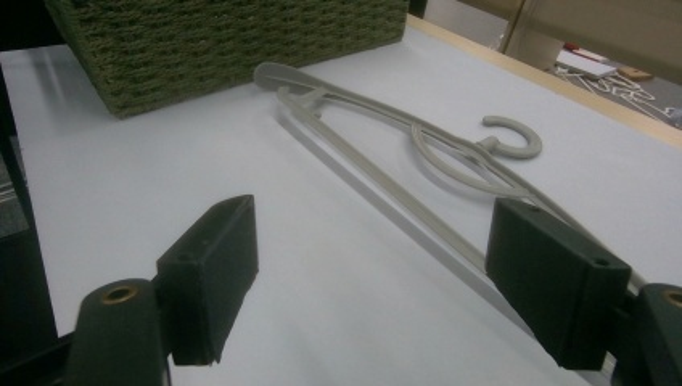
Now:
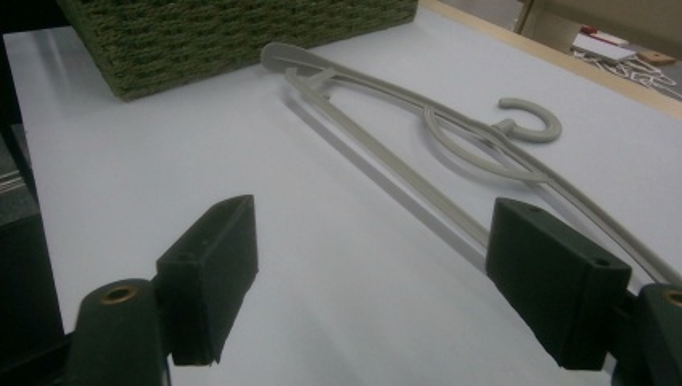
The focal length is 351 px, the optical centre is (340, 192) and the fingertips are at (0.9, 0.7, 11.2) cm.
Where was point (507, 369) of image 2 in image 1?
[491, 377]
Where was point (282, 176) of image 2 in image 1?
[274, 191]
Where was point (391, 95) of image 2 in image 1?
[380, 113]
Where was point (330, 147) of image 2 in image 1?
[321, 164]
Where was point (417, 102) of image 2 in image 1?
[404, 119]
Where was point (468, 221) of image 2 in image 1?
[454, 235]
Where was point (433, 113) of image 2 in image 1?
[420, 130]
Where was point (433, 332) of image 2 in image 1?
[422, 341]
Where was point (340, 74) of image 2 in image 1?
[330, 93]
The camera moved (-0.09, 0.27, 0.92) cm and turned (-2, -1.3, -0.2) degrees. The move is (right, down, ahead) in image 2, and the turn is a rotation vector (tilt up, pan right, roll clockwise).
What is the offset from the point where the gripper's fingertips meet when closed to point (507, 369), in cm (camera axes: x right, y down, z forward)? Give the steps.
Same point in image 1: (491, 377)
Lens distortion: small
Without the rotation = (491, 377) rotated by (2, 1.3, 0.2) degrees = (497, 364)
Parallax in x = 497 - 507 = -10 px
Pixels from centre = 497 - 340 = 157 px
Depth = (focal length * move right - pixels from centre * move ahead) / parallax = (351 * (-0.09) - 157 * 0.92) / (-10) = (-31.59 - 144.44) / (-10) = -176.03 / (-10) = 17.6 cm
Right of the camera = (x - centre x) * depth / focal length = (507 - 340) * 17.6 / 351 = 8.4 cm
Down from the camera = (y - centre y) * depth / focal length = (369 - 192) * 17.6 / 351 = 8.9 cm
From the fingertips = (right, down, depth) - fingertips = (8.4, 8.9, 17.6) - (0.9, 0.7, 11.2) = (7.5, 8.2, 6.4) cm
If I closed now, would that point be between the fingertips? no
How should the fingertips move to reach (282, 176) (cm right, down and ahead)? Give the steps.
Same point in image 1: (274, 191)
Lens distortion: small
Without the rotation = (274, 191) rotated by (2, 1.3, 0.2) degrees = (282, 179)
Parallax in y = 179 - 176 = 3 px, too small to triangulate
Depth ≈ 25.7 cm
Right of the camera = (x - centre x) * depth / focal length = (282 - 340) * 25.7 / 351 = -4.2 cm
Down from the camera = (y - centre y) * depth / focal length = (176 - 192) * 25.7 / 351 = -1.2 cm
From the fingertips = (right, down, depth) - fingertips = (-4.2, -1.2, 25.7) - (0.9, 0.7, 11.2) = (-5.1, -1.9, 14.5) cm
If I closed now, would that point be between the fingertips? no
